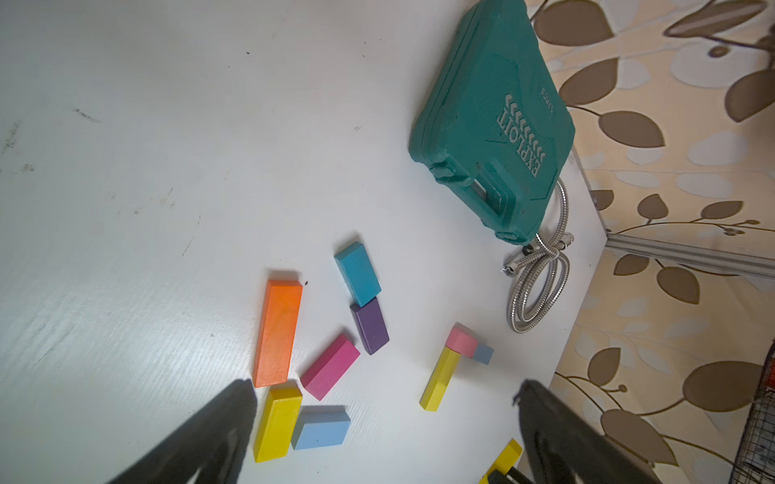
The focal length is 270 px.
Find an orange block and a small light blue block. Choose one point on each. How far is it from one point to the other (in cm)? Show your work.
Orange block: pixel (283, 291), depth ≈ 23.7 cm
Small light blue block: pixel (321, 429), depth ≈ 28.9 cm
Difference across the image ≈ 14.9 cm
Depth difference = 28.9 - 23.7 = 5.2 cm
Straight-line distance = √(difference across the image² + depth difference²) = √(14.9² + 5.2²) = 15.8 cm
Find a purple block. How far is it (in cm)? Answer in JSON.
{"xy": [369, 321], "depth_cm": 30.4}
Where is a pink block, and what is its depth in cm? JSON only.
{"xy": [324, 374], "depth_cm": 28.0}
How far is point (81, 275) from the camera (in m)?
0.173
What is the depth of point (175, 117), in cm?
18.4
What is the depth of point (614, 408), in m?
0.661
